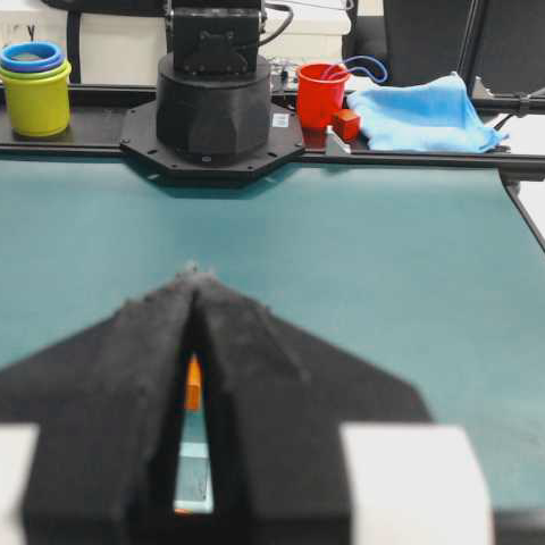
Euclidean the blue cloth located at (426,114)–the red cup located at (320,93) ... 0.15 metres
the red cup aperture needed ... 0.06 metres
